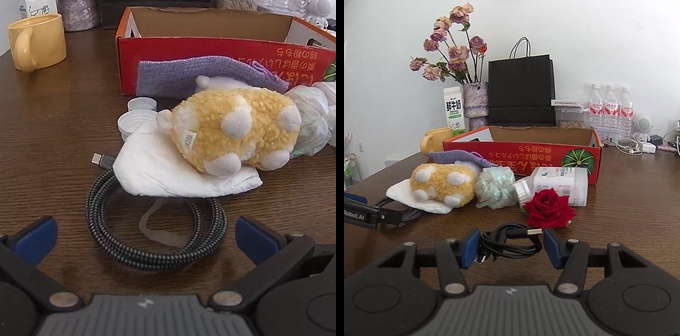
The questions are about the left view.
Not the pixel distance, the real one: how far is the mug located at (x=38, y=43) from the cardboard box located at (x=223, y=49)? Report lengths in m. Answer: 0.280 metres
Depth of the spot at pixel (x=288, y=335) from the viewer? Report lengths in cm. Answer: 4.7 centimetres
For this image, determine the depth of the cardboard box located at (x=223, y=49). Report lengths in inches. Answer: 11.0 inches
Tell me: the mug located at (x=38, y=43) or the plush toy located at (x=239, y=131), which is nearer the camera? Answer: the plush toy
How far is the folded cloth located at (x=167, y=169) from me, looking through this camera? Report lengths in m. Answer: 0.170 metres
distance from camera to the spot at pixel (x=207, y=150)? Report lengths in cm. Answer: 16.8 centimetres
